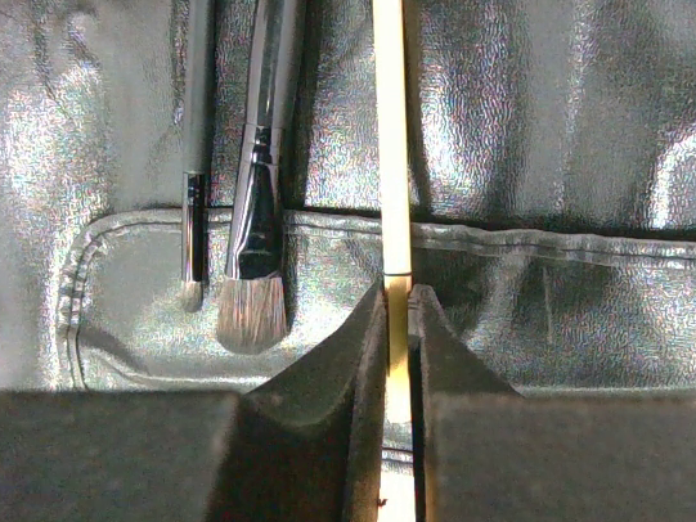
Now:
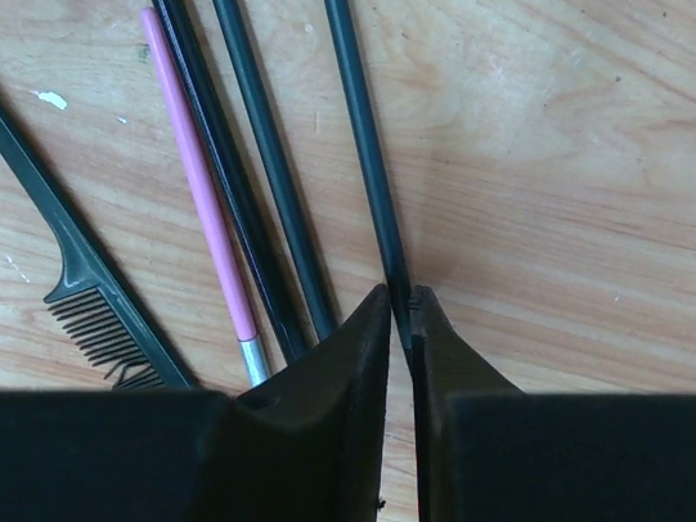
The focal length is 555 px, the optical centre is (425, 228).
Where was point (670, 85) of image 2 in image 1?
out of view
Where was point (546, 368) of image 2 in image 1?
out of view
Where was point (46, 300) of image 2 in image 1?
out of view
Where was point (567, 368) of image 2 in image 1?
out of view
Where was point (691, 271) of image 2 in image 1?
out of view
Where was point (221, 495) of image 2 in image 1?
on the gripper
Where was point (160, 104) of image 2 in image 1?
out of view
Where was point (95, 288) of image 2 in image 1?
out of view
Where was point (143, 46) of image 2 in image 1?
out of view
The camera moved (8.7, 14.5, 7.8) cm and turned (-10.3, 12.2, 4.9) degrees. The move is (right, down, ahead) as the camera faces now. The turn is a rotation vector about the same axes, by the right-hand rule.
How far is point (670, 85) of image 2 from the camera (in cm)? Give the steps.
Match in image 1: out of view, so can't triangulate
Depth ~ 13.2 cm
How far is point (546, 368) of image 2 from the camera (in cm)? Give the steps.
Match in image 1: out of view, so can't triangulate
Depth ~ 16.5 cm
